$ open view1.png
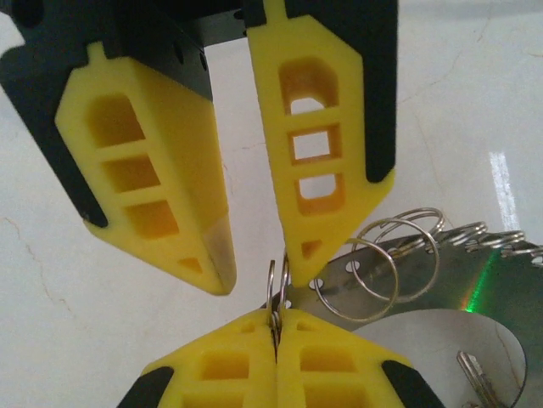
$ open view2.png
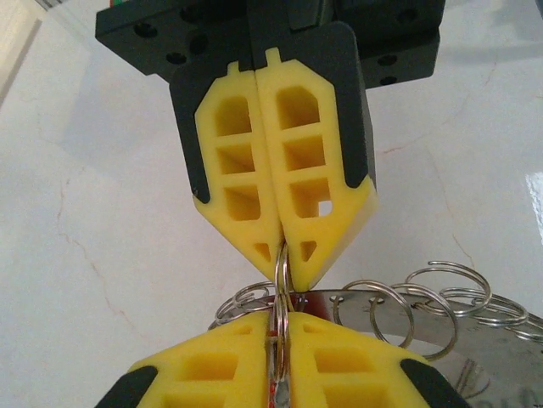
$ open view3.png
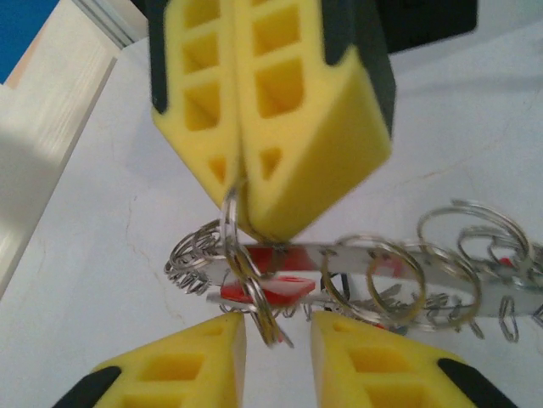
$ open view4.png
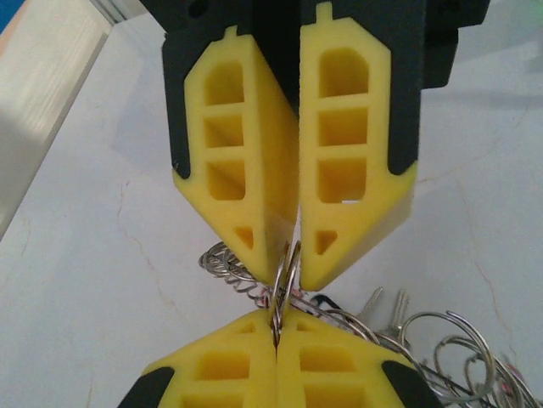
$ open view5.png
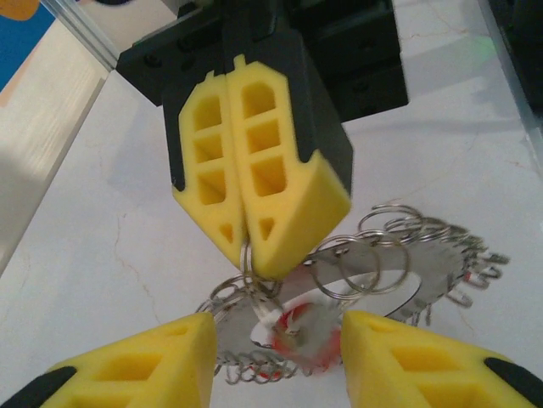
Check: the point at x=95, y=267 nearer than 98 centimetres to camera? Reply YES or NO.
YES.
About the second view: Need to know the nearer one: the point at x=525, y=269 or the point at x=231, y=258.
The point at x=525, y=269 is nearer the lens.
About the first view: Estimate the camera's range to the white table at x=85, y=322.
I'd say 23.2 centimetres.
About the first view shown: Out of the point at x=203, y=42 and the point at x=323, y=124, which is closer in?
Should be the point at x=323, y=124.
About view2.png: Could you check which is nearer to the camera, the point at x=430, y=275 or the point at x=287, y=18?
That's the point at x=287, y=18.
